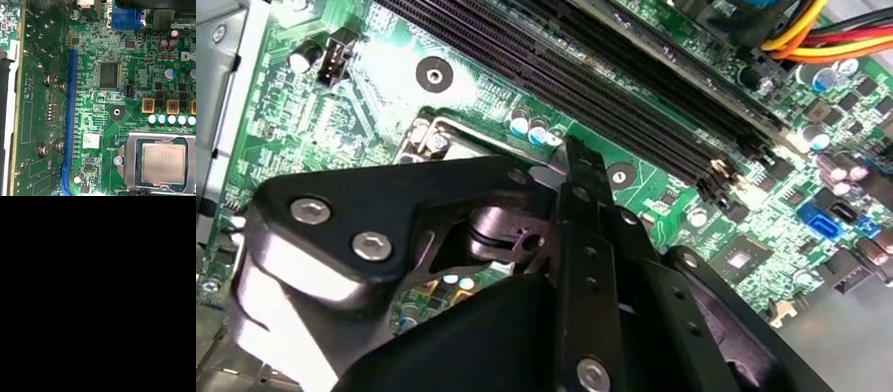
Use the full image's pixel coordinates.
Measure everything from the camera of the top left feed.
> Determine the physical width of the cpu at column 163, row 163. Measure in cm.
3 cm
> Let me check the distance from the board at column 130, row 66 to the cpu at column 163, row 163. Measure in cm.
8 cm
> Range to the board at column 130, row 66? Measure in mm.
166 mm
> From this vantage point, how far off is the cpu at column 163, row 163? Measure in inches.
6 in
